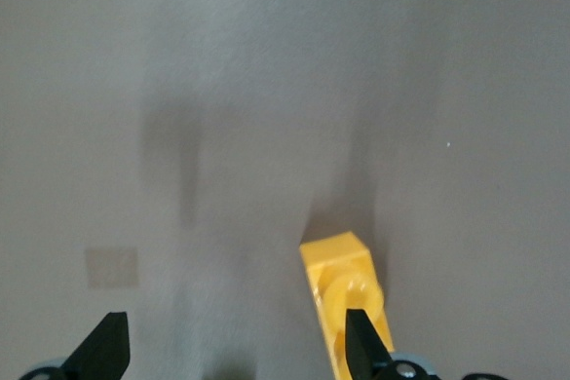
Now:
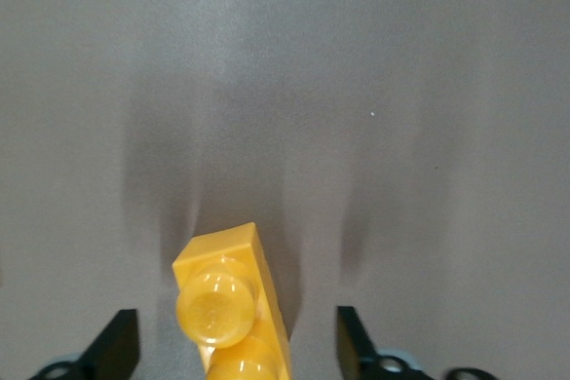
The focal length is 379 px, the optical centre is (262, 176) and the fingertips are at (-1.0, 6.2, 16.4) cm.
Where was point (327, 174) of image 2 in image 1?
[410, 193]
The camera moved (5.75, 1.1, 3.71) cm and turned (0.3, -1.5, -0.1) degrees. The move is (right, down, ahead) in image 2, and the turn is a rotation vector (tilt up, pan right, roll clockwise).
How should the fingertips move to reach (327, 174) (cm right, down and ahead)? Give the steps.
Same point in image 1: (410, 193)
Lens distortion: small
Without the rotation = (410, 193) rotated by (-0.3, 1.5, 0.1) degrees = (422, 195)
Parallax in x = 422 - 327 = 95 px
Pixels from centre = 422 - 262 = 160 px
Depth = (focal length × move right - pixels from centre × move ahead) / parallax = (379 × 5.75 - 160 × 3.71) / 95 = (2179.25 - 593.6) / 95 = 1585.65 / 95 = 16.7 cm
Right of the camera = (x - centre x) × depth / focal length = (327 - 262) × 16.7 / 379 = 2.9 cm
Down from the camera = (y - centre y) × depth / focal length = (174 - 176) × 16.7 / 379 = -0.1 cm
From the fingertips = (right, down, depth) - fingertips = (2.9, -0.1, 16.7) - (-1.0, 6.2, 16.4) = (3.9, -6.3, 0.3) cm
Between the fingers? no
